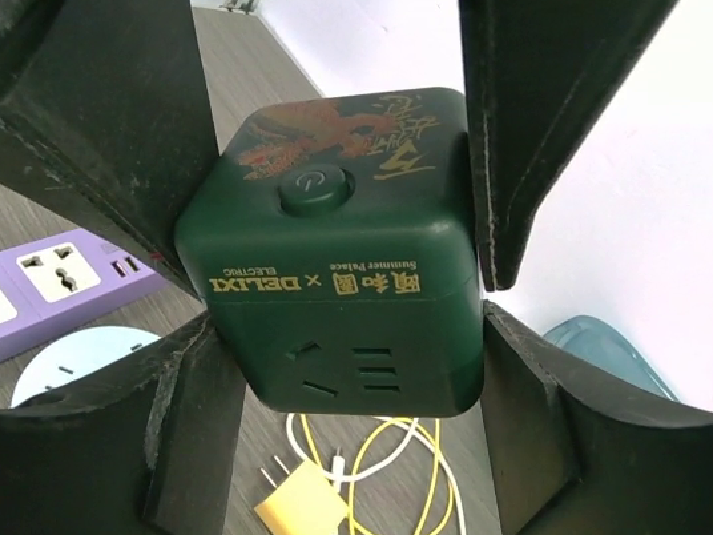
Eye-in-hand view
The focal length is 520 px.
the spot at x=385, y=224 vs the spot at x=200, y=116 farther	The spot at x=200, y=116.
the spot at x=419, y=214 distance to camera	8.4cm.
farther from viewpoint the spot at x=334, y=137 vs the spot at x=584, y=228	The spot at x=584, y=228.
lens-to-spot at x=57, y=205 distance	8.8cm.
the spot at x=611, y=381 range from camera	8.8cm.
